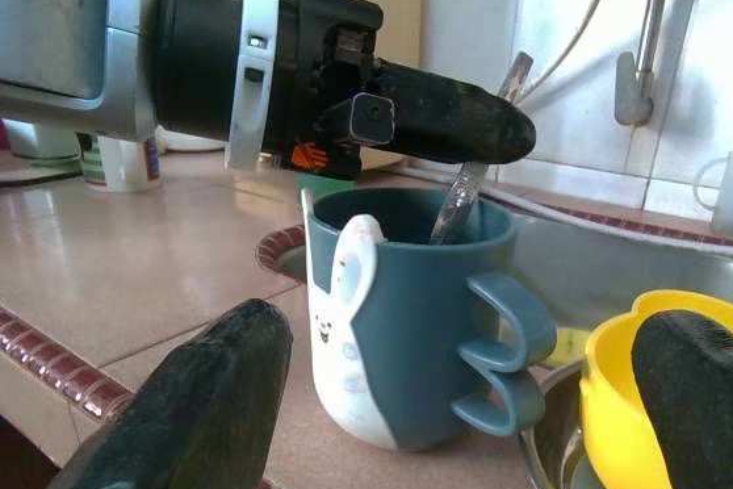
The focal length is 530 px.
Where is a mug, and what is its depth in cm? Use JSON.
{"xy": [410, 358], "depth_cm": 18.3}
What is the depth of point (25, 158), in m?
0.690
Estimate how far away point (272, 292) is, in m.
0.355
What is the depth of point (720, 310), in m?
0.225
